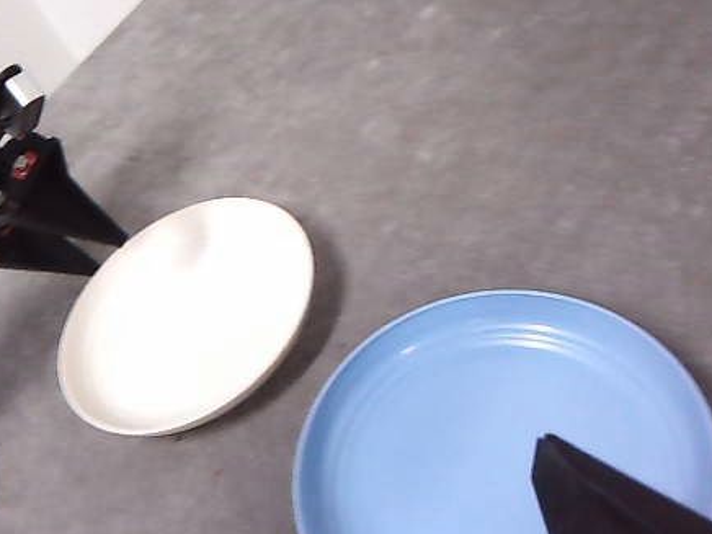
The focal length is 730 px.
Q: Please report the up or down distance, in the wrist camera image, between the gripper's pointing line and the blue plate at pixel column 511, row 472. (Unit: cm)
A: down: 14.9
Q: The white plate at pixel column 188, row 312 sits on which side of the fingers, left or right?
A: left
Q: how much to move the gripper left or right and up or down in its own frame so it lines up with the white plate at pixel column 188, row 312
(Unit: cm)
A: left: 5.4; down: 14.2
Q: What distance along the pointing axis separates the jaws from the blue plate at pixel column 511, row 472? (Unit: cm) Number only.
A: 20.5
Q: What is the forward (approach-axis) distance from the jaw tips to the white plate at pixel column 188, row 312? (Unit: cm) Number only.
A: 38.9
